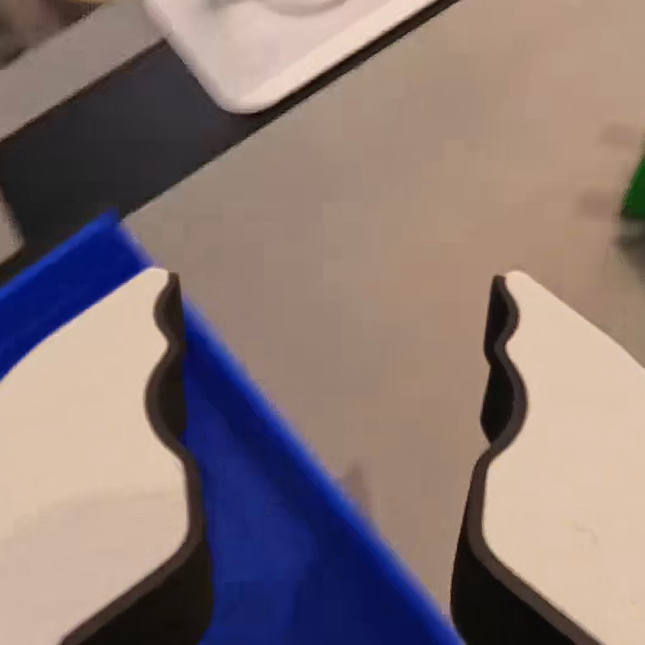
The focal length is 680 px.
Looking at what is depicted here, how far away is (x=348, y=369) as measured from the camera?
37.3 cm

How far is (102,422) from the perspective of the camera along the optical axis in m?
0.09

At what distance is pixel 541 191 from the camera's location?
1.274 feet

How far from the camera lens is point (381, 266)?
39.2 cm

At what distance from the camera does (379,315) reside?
1.250 ft

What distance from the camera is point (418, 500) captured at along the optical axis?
1.113 ft

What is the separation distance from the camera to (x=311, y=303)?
1.287ft
